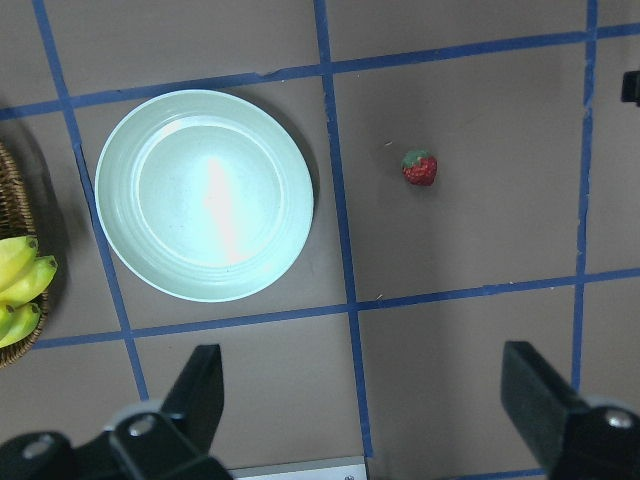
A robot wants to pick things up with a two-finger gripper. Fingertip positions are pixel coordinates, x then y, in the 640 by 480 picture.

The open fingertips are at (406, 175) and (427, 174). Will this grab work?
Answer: No

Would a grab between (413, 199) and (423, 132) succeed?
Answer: Yes

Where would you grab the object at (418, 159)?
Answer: [[400, 189], [435, 142]]

